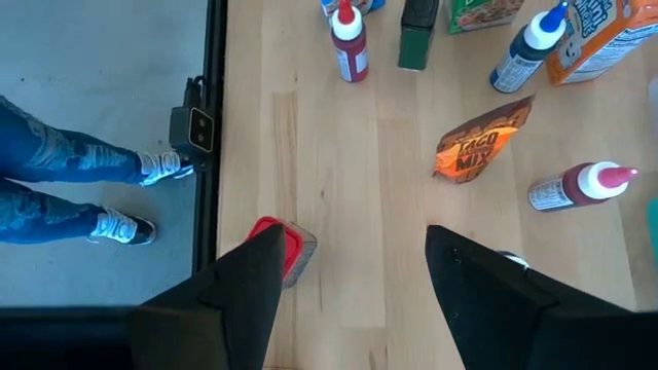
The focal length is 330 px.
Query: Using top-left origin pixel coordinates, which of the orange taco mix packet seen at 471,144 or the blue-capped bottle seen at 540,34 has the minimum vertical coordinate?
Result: the blue-capped bottle
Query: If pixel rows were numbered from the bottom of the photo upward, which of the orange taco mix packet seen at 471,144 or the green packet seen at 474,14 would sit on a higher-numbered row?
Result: the green packet
